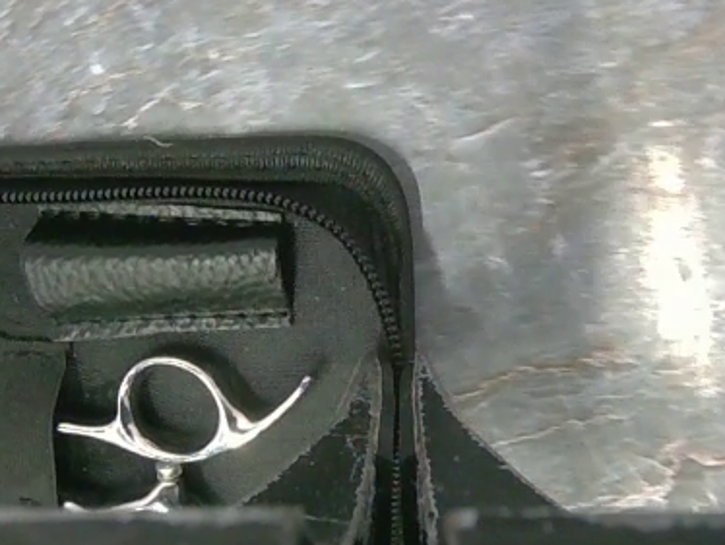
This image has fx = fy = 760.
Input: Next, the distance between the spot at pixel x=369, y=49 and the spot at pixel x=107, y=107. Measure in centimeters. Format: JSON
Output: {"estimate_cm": 5.7}
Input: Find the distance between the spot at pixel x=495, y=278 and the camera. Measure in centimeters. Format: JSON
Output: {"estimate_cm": 14.9}
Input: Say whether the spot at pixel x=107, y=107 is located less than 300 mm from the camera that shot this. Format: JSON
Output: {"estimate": true}
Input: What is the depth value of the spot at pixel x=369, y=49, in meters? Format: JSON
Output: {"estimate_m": 0.145}
